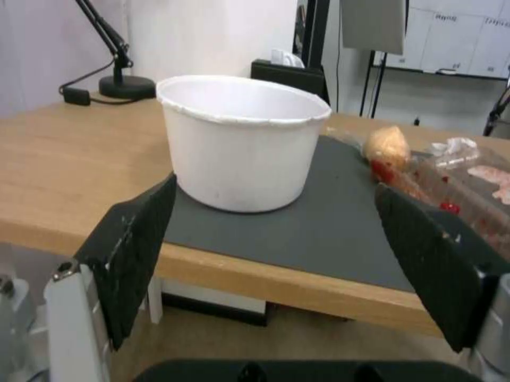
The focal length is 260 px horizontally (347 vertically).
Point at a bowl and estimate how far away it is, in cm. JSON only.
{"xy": [241, 143], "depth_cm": 26.3}
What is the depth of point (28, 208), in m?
0.287
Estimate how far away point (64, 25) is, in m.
0.791
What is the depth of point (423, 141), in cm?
63.2
